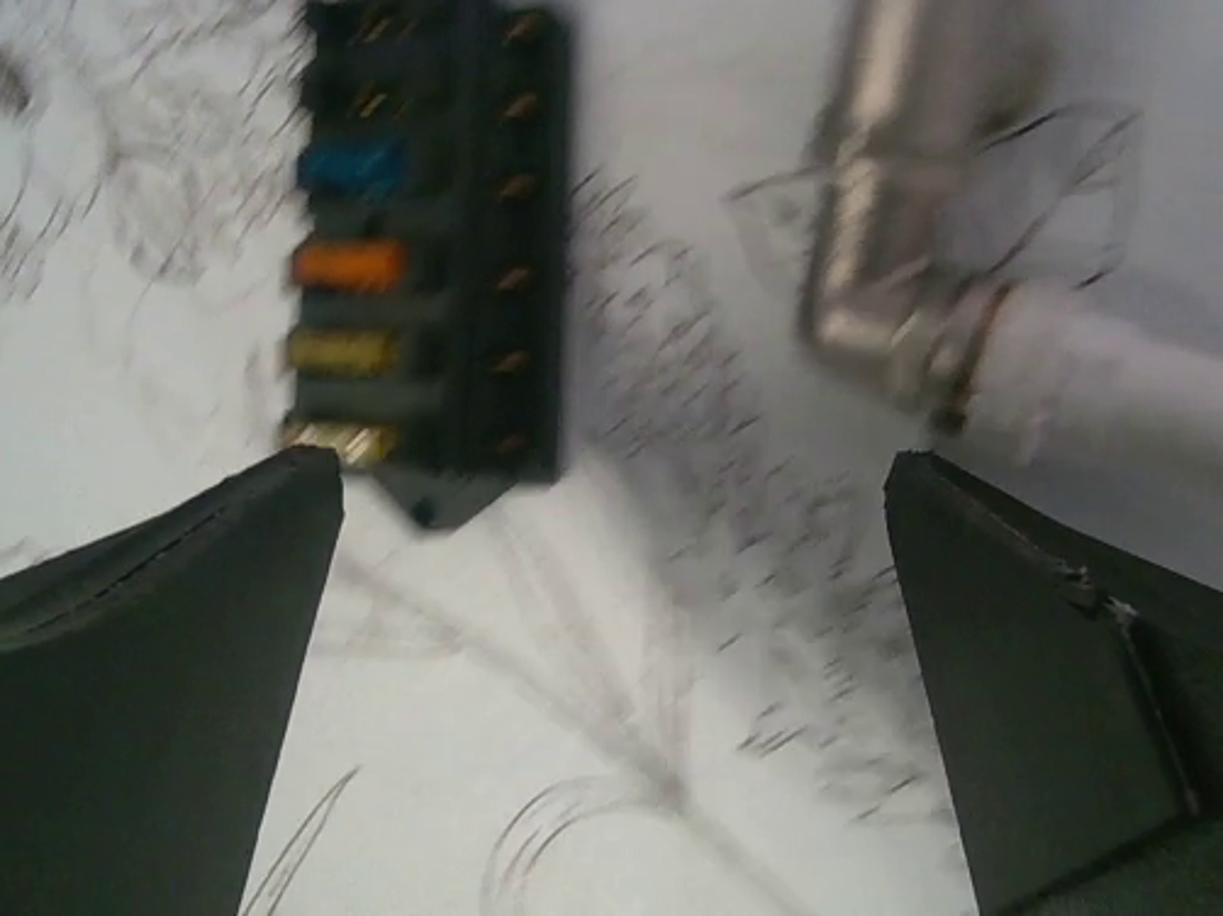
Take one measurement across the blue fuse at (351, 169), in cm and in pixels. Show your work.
Real size ≈ 1.9 cm
Opposite edges: (300, 169), (403, 169)
Size in pixels = 403 - 300 = 103 px
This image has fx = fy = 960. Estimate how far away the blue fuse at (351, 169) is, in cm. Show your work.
Distance from the camera = focal length · real size / size in pixels = 960 · 1.9 / 103 = 17.7 cm
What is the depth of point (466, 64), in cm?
17.1
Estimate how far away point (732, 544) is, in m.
0.17
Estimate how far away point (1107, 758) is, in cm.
8.3
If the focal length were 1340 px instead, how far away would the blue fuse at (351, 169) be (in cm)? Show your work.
Distance from the camera = focal length · real size / size in pixels = 1340 · 1.9 / 103 = 24.7 cm
